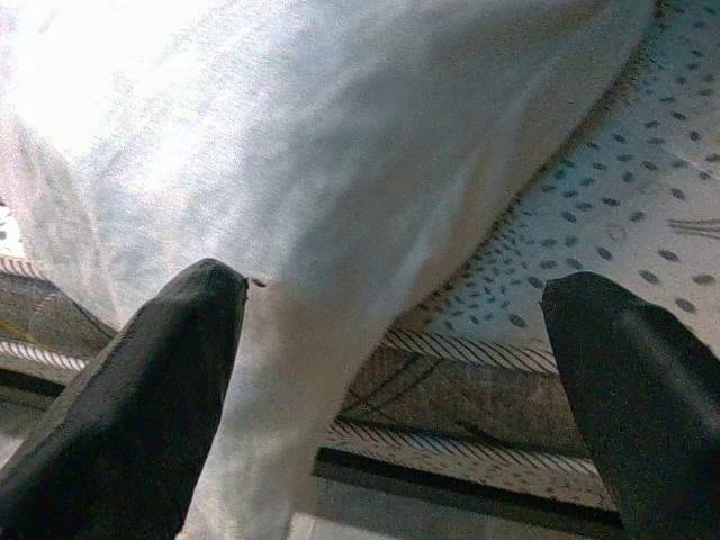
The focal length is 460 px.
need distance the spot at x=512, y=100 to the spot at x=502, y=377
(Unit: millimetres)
121
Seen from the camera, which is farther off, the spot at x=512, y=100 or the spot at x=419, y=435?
spot at x=419, y=435
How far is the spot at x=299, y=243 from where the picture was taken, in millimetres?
122
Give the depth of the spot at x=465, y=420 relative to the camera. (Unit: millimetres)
232
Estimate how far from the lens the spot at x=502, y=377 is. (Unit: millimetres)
211
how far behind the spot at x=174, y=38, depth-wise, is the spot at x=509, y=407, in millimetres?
92
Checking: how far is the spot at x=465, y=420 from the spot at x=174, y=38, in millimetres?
206
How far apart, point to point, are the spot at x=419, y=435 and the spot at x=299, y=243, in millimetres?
167
